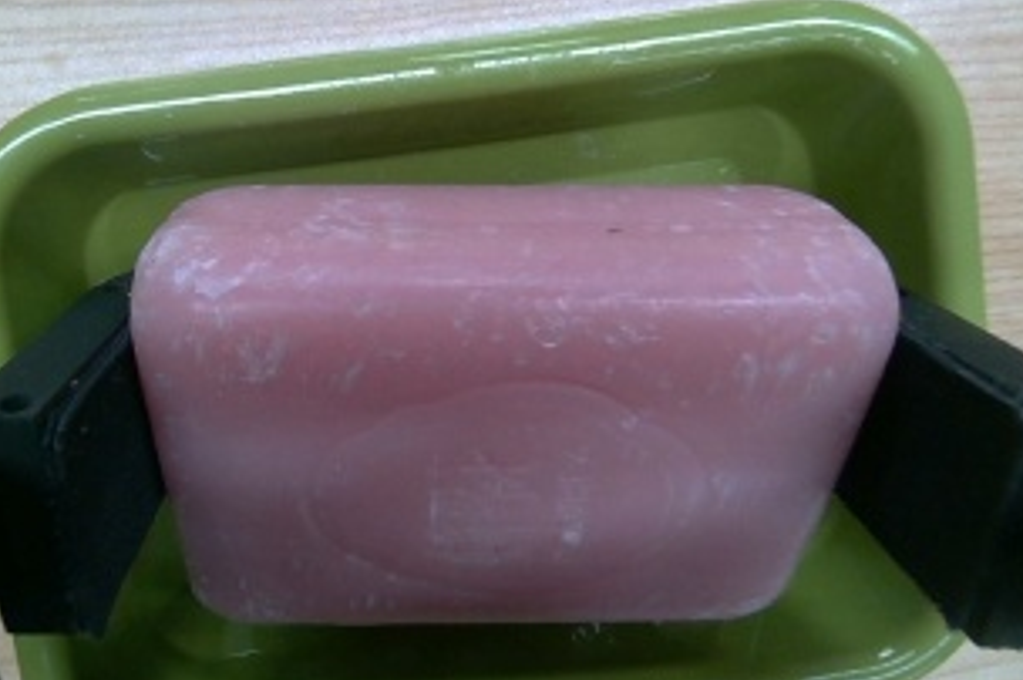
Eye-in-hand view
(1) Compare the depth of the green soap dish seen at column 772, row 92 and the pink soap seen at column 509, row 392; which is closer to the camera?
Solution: pink soap
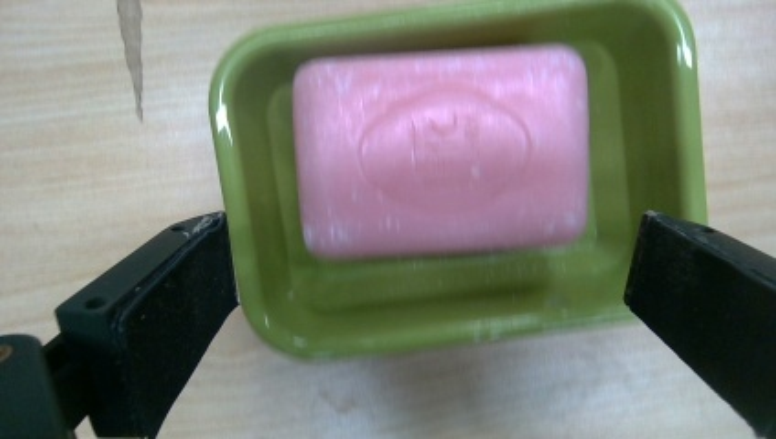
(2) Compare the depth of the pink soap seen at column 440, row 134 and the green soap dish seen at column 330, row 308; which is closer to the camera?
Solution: pink soap
